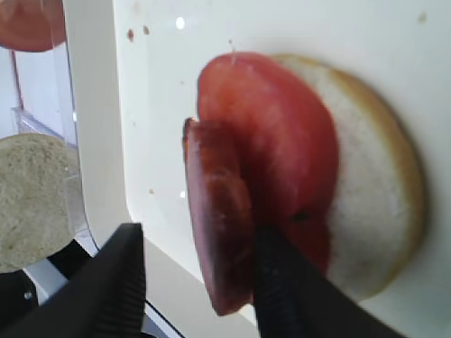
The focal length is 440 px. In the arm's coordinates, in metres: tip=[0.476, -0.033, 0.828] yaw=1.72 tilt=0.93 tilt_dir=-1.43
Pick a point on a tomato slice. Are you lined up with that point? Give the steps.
Tomato slice: at (279, 121)
Where the gripper would land if lowered vertically: (221, 248)
Error right in the picture: about -0.002 m
Error up in the picture: about 0.033 m
Picture right, in the arm's axes = (cos(yaw), sin(yaw)) = (cos(1.72), sin(1.72)) = (-0.149, 0.989)
Picture up, in the arm's axes = (-sin(yaw), cos(yaw)) = (-0.989, -0.149)
Move = error right * picture right + error up * picture up = -0.002 * (-0.149, 0.989) + 0.033 * (-0.989, -0.149) = (-0.032, -0.007) m
Target = tip + move = (0.476, -0.033) + (-0.032, -0.007) = (0.444, -0.040) m
Distance to move = sqrt((-0.032)^2 + (-0.007)^2) = 0.033 m
Lined up (within 0.02 m)? 0.033 >= 0.02, so no
